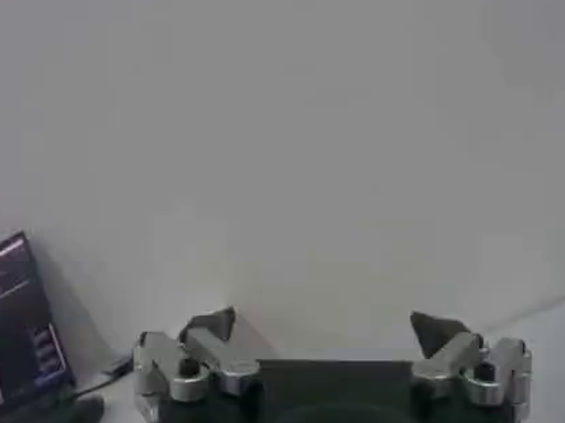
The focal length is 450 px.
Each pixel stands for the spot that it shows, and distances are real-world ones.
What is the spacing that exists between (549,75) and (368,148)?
241 mm

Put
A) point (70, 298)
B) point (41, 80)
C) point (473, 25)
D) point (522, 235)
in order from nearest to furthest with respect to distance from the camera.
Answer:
point (473, 25) → point (522, 235) → point (41, 80) → point (70, 298)

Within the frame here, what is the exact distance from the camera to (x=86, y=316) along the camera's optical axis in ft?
2.46

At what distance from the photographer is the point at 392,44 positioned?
0.57 m

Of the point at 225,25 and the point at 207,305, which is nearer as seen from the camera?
the point at 225,25

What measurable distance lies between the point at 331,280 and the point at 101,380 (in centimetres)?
34.8

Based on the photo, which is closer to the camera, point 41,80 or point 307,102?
point 307,102

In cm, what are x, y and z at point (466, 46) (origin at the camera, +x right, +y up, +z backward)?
(23.2, 20.7, -55.2)

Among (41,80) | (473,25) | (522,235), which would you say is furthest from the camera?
(41,80)

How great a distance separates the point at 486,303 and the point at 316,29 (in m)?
0.44

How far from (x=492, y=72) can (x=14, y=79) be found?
2.205 feet

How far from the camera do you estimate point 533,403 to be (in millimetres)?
473

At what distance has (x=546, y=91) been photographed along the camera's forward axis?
0.55m

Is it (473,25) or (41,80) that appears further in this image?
(41,80)

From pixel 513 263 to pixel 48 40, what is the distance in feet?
2.38

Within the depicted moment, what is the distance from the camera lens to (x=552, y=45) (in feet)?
1.75

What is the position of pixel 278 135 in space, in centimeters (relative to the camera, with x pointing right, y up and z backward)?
(-0.5, 10.5, -62.2)

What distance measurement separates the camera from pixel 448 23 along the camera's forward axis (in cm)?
54.9

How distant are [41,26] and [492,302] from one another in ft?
2.46

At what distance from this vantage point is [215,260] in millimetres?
685

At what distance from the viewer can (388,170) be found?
0.61 meters

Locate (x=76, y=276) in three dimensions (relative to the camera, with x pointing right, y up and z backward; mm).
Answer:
(-330, -105, -736)

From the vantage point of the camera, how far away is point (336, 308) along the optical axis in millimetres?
668
